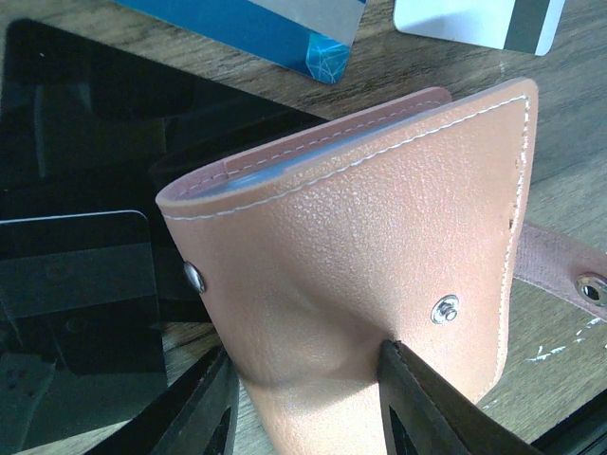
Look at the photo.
### Where along the depth axis is the black card at pixel (76, 276), counting from the camera?
0.073 metres.

### Depth estimate for the spot at pixel (51, 153), please.
0.064 metres.

### So how far away from us is the blue card at pixel (276, 24) in this picture?
0.071 metres.

### Tell me the distance from the viewpoint to the pouch at pixel (379, 245).
0.077 metres.

